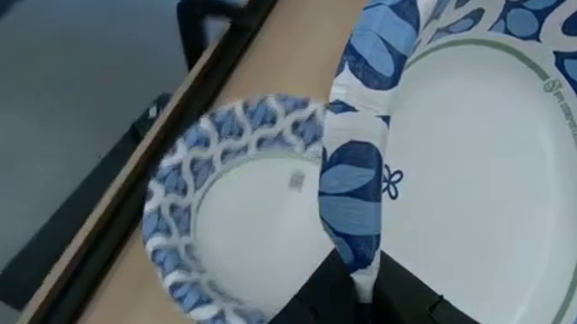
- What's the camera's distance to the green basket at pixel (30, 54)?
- not in this picture
- depth of the empty matching bowl at pixel (239, 215)
- approx. 0.319 m
- What's the camera depth reading for the surface at (485, 237)?
- approx. 0.150 m
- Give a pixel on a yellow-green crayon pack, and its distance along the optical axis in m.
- not in view
- depth from camera for the surface at (555, 82)
- approx. 0.161 m
